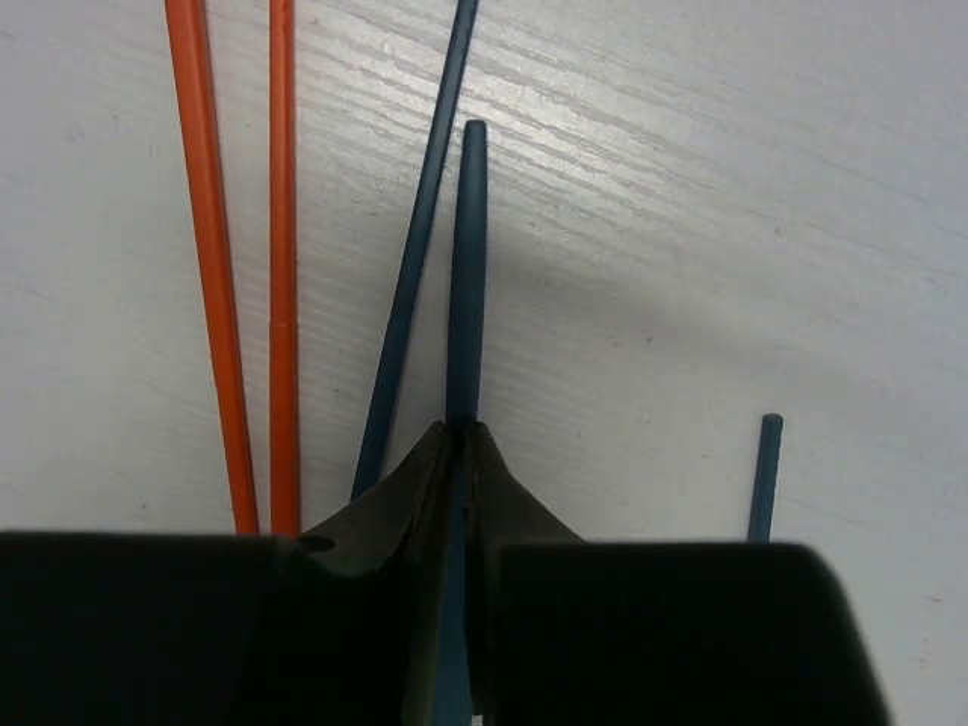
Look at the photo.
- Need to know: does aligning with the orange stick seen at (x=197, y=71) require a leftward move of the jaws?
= Yes
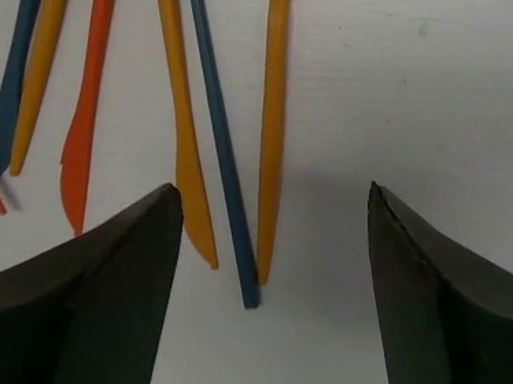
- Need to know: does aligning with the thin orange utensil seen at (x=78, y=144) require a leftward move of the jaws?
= Yes
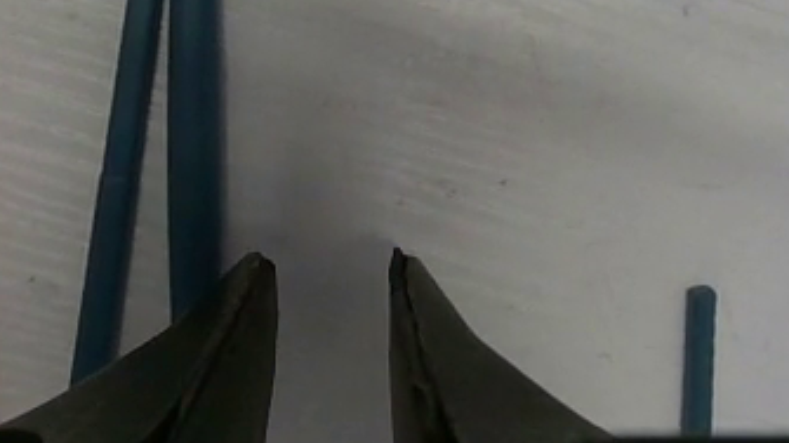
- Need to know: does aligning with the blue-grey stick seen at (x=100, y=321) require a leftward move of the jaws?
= Yes
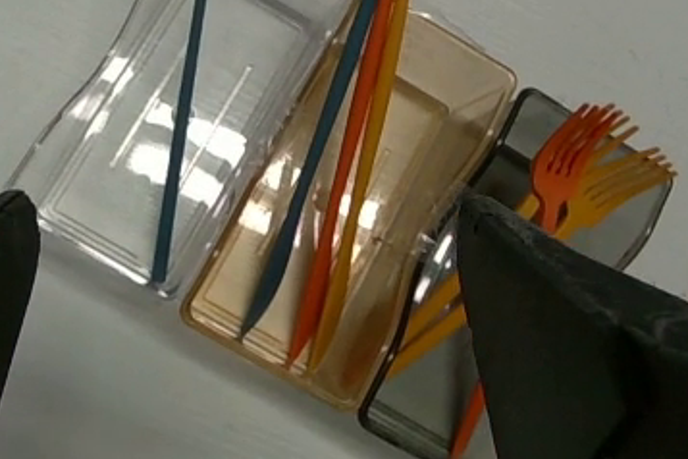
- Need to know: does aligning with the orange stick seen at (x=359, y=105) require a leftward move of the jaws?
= No
